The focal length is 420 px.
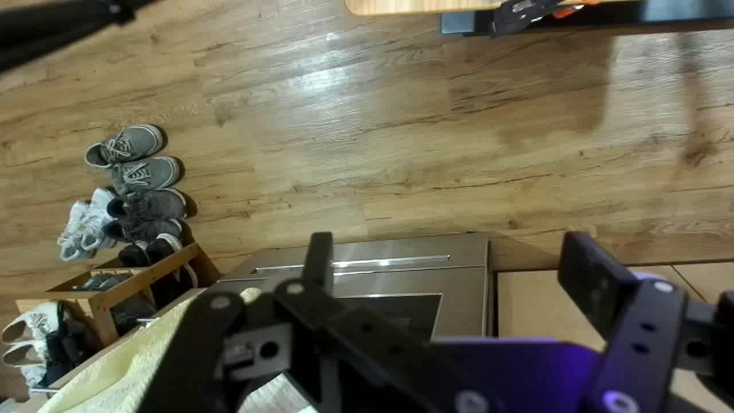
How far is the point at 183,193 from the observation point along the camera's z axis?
5.007 ft

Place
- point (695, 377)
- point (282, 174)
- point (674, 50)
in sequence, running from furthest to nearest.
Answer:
point (282, 174) > point (674, 50) > point (695, 377)

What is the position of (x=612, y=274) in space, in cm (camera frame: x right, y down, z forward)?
(7.4, 2.0, 12.8)

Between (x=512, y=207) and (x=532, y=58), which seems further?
(x=512, y=207)

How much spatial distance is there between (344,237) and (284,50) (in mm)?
613

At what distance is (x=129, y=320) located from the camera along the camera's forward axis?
1292mm

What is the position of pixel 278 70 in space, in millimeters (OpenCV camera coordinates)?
(-280, -422, 1294)

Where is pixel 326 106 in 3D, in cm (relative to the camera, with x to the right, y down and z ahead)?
(-13.1, -30.8, 128.4)

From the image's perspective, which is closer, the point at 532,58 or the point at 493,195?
the point at 532,58

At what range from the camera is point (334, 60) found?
1.237 m

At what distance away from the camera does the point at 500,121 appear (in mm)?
1157

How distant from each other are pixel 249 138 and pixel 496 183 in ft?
2.622

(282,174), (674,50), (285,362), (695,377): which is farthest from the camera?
(282,174)

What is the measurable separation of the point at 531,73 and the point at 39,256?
2.086 m

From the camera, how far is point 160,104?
1447 mm

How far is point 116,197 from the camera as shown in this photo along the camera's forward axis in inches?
59.89

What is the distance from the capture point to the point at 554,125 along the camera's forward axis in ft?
3.685

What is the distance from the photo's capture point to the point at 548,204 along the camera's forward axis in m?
1.185

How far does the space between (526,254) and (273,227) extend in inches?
32.75

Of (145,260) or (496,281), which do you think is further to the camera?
(145,260)

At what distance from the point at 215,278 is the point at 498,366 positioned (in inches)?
64.89

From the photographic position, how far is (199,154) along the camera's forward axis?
146.0cm

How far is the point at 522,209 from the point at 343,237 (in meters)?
0.566
